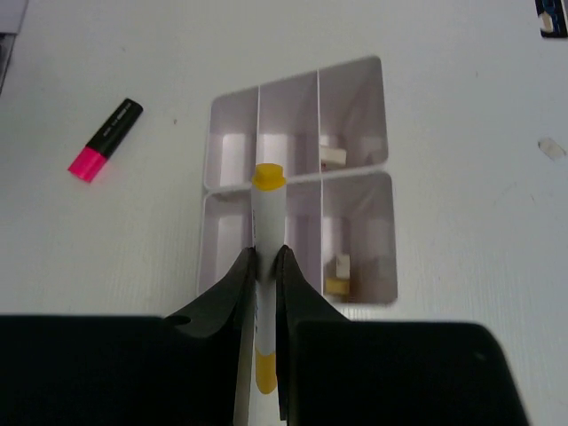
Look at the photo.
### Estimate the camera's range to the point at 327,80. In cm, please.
29.9

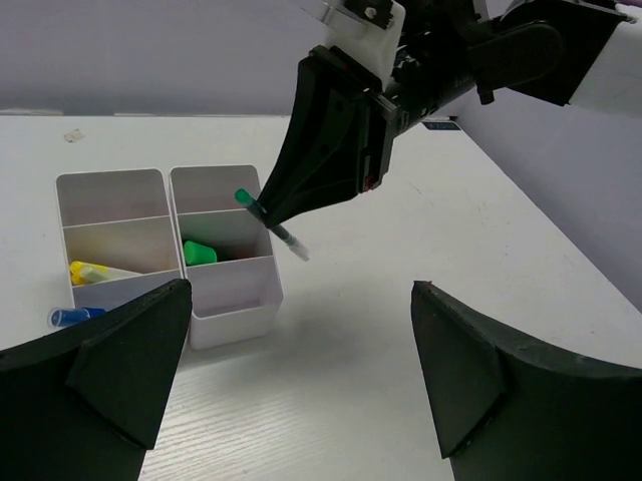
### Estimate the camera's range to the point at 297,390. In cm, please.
42.8

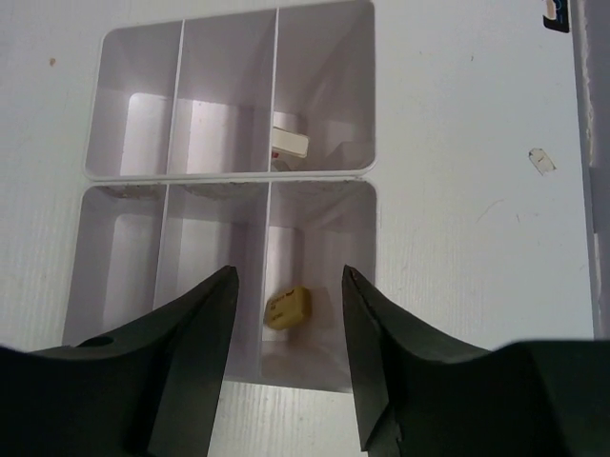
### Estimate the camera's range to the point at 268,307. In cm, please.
28.3

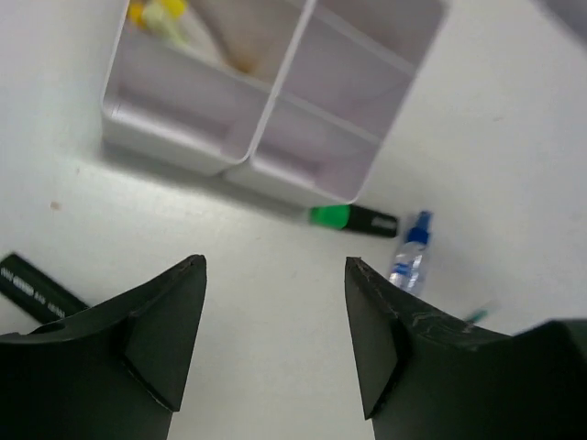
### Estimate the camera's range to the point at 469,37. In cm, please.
47.6

